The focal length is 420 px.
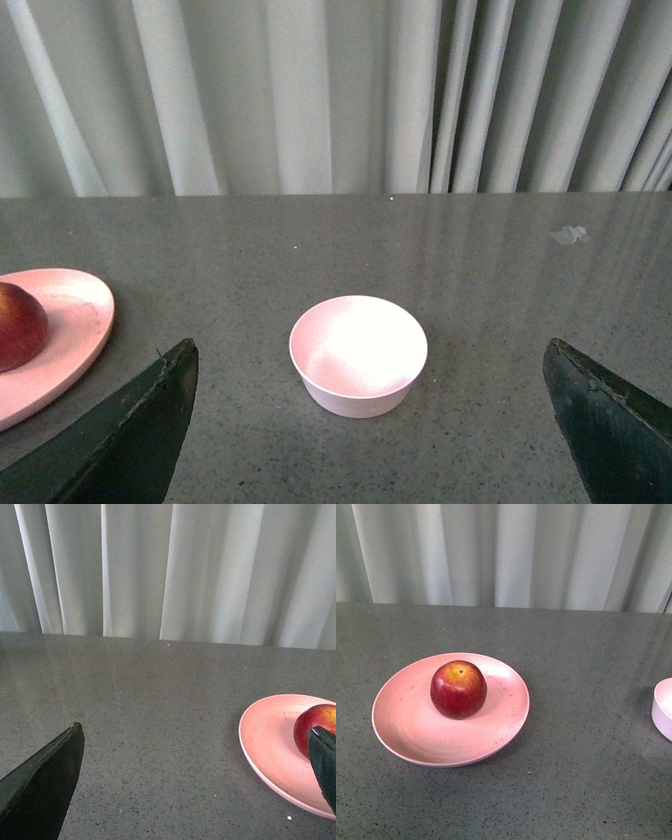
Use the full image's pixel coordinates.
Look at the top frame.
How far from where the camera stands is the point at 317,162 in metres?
0.69

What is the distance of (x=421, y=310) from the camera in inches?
18.40

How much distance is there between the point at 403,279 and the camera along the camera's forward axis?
0.52 m

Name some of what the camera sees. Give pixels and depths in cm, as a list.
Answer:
- plate [63, 326]: 43.3 cm
- bowl [357, 356]: 40.6 cm

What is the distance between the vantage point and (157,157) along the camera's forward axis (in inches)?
28.24

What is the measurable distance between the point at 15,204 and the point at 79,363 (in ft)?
1.57

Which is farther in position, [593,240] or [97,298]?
[593,240]

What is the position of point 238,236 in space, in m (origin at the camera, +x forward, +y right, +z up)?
(0.598, -0.139, 0.029)

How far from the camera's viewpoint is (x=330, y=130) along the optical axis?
65.0 centimetres

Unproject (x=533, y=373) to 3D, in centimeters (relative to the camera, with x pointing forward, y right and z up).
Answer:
(38.9, 18.4, -10.9)

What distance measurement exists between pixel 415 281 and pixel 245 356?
0.23 m

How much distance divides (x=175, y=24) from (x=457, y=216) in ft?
1.61

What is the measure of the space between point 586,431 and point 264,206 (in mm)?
631

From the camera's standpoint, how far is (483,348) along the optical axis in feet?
1.36

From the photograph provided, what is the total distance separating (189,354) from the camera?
0.09m

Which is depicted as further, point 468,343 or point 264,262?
point 264,262

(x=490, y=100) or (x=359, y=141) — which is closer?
(x=490, y=100)

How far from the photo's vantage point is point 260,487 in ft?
0.99
